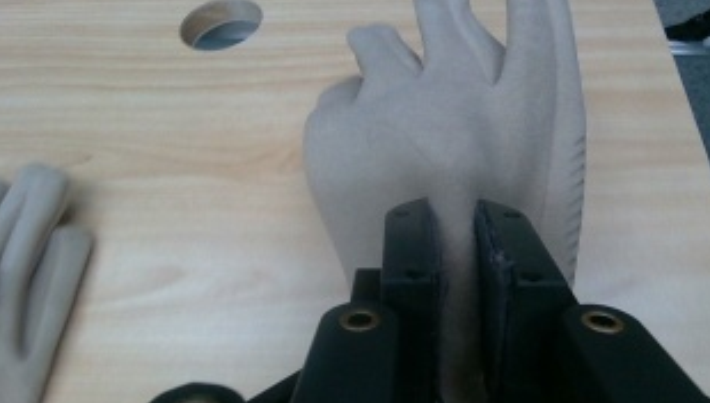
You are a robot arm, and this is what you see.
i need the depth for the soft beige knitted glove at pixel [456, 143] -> Its depth is about 0.142 metres.
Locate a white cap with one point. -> I'd need a view that shows the white cap, and this one doesn't.
